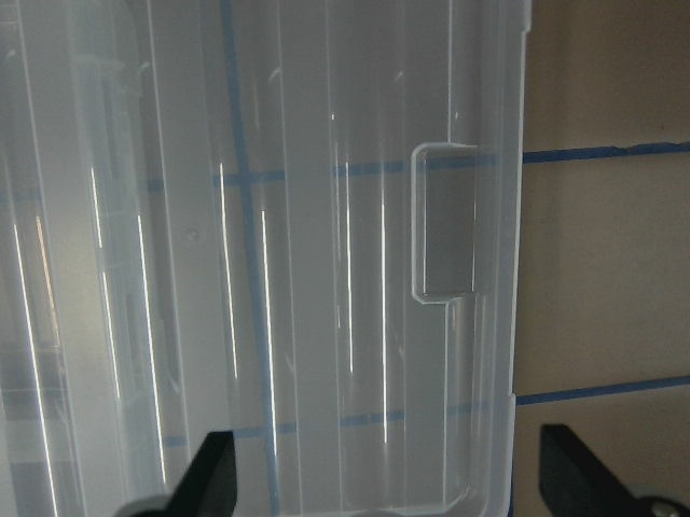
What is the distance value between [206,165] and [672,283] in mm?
459

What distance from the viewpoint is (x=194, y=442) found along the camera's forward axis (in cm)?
46.6

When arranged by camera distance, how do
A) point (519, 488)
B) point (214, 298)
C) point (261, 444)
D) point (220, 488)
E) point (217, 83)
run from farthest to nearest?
point (519, 488)
point (261, 444)
point (214, 298)
point (217, 83)
point (220, 488)

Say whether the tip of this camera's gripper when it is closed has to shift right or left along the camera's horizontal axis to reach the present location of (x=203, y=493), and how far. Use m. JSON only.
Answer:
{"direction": "left", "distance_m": 0.045}

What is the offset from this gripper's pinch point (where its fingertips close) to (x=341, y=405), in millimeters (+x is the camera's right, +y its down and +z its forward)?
(-17, 82, 320)

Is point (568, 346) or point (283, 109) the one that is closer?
point (283, 109)

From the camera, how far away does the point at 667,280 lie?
493mm

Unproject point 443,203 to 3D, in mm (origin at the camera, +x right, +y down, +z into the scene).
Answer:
(88, -52, 453)

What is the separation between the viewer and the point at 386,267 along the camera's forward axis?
0.459 meters

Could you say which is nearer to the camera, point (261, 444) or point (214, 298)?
point (214, 298)

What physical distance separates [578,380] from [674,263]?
0.487 ft

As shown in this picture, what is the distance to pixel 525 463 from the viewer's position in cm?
51.5

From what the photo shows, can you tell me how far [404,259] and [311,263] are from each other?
0.282ft

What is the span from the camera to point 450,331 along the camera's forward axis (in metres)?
0.477

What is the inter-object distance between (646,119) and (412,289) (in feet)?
0.873

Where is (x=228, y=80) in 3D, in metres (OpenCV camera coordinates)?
(-0.098, -0.149, 0.413)

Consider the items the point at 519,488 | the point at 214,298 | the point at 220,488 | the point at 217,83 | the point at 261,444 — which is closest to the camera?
the point at 220,488

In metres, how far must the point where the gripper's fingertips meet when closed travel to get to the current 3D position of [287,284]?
0.301

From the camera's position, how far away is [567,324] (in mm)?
490

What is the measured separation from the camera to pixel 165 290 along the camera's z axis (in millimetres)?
434

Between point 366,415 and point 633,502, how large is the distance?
0.392 m

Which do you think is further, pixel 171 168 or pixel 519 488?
pixel 519 488

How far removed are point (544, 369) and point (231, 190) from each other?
1.140 feet

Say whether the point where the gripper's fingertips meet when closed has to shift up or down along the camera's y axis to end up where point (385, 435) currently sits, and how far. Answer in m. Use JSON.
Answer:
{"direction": "down", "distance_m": 0.115}

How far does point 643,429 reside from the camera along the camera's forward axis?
0.524m

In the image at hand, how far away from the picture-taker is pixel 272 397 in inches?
18.52

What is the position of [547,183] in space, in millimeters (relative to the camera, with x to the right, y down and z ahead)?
(185, -71, 460)
